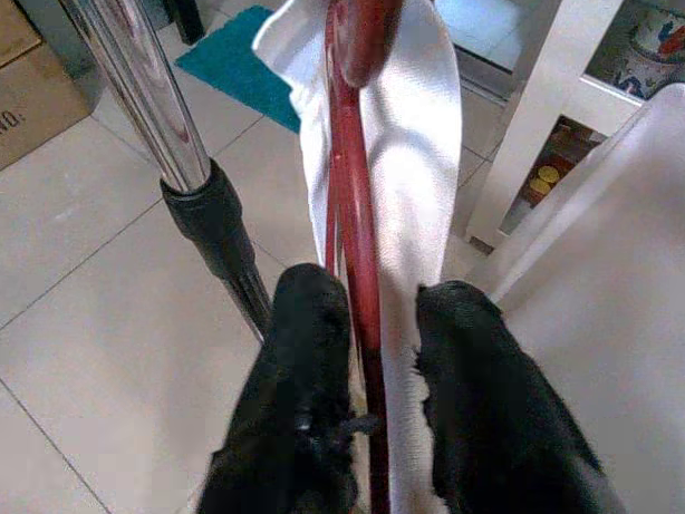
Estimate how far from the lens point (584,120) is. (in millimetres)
626 mm.
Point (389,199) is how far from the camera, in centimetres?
13.4 cm.
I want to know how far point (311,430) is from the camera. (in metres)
0.063 m.
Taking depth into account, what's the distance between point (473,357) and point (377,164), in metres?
0.078 m.
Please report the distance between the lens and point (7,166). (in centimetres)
116.2 cm.
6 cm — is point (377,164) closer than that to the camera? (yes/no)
No.
